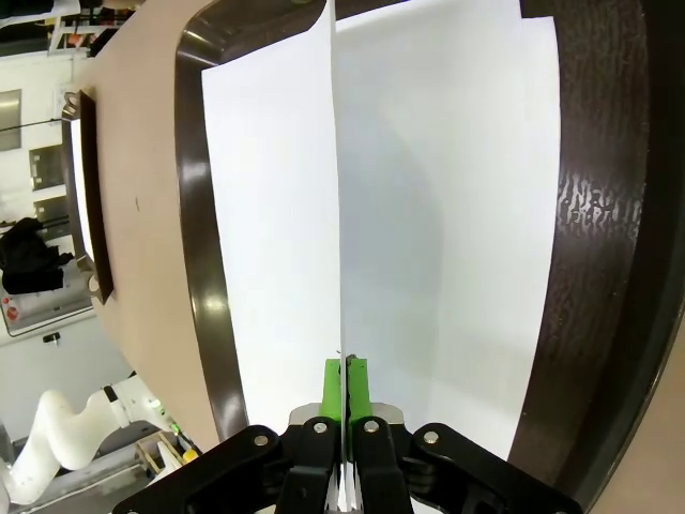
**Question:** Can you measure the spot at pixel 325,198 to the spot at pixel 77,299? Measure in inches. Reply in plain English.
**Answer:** Roughly 182.5 in.

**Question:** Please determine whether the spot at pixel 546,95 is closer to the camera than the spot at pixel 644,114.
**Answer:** No.

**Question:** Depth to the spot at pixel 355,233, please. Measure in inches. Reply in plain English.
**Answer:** Depth: 7.2 in.

